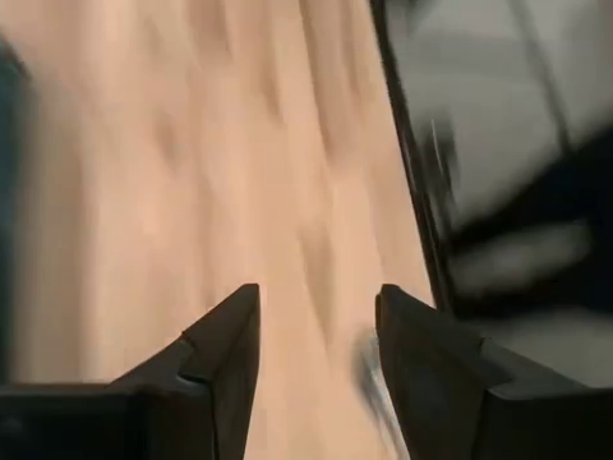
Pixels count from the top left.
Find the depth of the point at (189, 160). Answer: 39.3 cm
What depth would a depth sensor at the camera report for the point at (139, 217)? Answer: 36.0 cm
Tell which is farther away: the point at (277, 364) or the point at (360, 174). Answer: The point at (360, 174)
